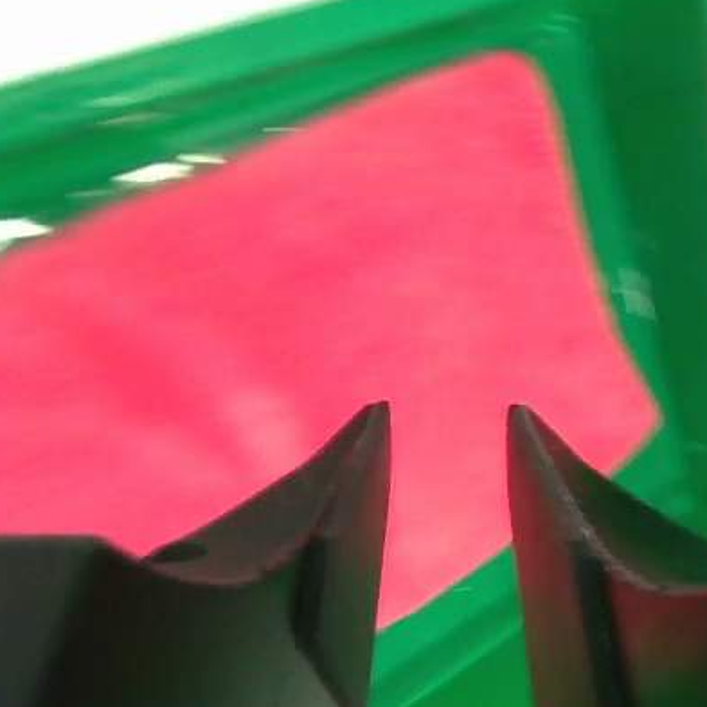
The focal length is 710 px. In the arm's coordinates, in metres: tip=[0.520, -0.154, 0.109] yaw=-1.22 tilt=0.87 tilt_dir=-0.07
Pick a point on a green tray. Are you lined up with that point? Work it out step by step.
Green tray: at (621, 11)
Spot straight below the gripper: (337, 370)
Gap right in the image ≈ 0.099 m
Gap up in the image ≈ 0.118 m
Image right, in the arm's axes = (cos(yaw), sin(yaw)) = (cos(-1.22), sin(-1.22)) = (0.344, -0.939)
Image up, in the arm's axes = (-sin(yaw), cos(yaw)) = (0.939, 0.344)
Move = gap right * image right + gap up * image up = 0.099 * (0.344, -0.939) + 0.118 * (0.939, 0.344) = (0.145, -0.052) m
New position = tip + move = (0.520, -0.154) + (0.145, -0.052) = (0.665, -0.206) m
Length of the move = sqrt(0.145^2 + (-0.052)^2) = 0.154 m
Lined up (within 0.02 m)? 0.154 >= 0.02, so no
